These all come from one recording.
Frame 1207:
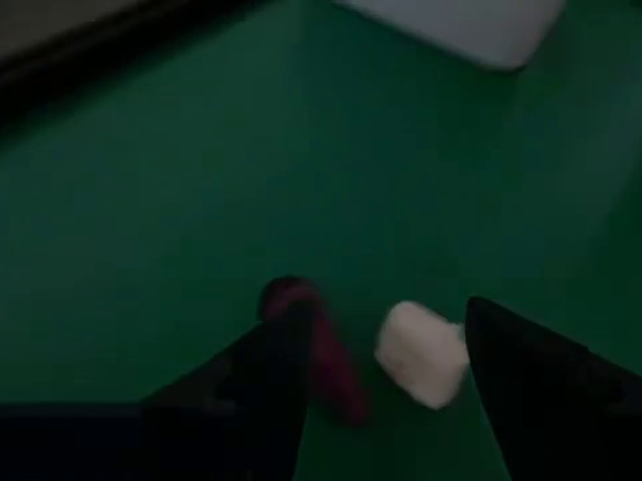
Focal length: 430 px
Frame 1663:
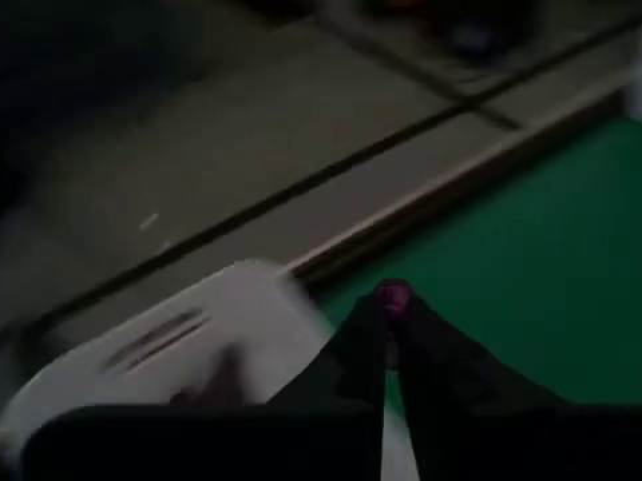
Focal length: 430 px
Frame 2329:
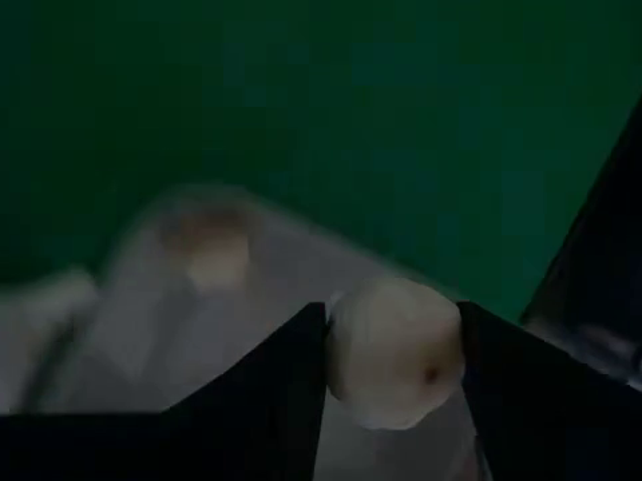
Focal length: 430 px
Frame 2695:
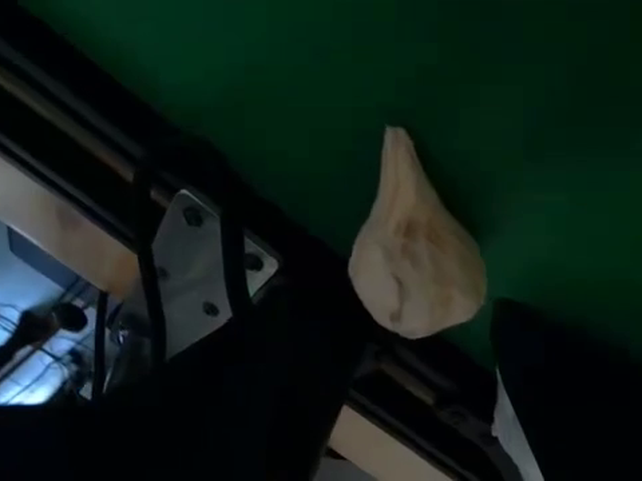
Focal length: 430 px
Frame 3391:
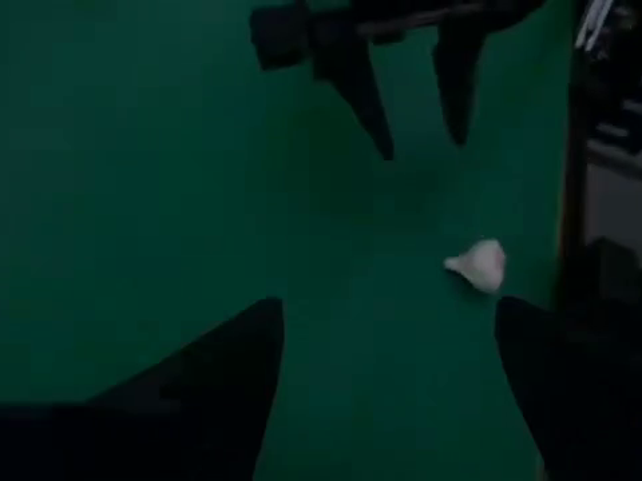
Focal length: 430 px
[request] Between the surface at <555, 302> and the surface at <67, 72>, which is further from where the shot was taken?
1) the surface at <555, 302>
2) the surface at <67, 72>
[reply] 2)
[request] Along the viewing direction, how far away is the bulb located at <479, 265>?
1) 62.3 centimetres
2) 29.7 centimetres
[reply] 2)
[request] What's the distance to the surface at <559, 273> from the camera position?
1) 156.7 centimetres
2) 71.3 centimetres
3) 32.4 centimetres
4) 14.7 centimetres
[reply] 3)
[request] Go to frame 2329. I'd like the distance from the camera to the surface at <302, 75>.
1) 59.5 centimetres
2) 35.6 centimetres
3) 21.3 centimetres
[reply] 3)
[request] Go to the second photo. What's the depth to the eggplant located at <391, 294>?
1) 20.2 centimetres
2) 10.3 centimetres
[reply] 2)
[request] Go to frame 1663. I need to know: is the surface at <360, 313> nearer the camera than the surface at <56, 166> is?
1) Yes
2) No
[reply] 1)
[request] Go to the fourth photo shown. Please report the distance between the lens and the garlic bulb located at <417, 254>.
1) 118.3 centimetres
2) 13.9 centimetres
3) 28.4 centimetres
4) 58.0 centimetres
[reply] 2)
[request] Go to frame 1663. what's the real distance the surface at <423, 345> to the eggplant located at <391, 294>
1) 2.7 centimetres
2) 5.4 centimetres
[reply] 1)
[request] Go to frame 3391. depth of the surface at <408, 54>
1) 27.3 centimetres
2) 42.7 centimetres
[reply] 2)
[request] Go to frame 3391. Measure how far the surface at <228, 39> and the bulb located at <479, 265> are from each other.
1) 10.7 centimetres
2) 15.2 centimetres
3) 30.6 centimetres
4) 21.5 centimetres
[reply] 3)
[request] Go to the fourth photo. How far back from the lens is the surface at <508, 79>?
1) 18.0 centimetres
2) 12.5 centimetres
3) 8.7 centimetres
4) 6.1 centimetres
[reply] 2)
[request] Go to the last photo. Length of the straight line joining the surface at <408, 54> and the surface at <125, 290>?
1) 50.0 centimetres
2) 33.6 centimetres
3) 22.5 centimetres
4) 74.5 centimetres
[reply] 2)
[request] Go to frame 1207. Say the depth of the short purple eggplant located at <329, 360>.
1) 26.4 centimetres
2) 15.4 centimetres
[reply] 2)
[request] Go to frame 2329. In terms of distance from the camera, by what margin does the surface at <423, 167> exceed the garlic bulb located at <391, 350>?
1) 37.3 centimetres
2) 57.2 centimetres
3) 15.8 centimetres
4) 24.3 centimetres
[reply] 3)
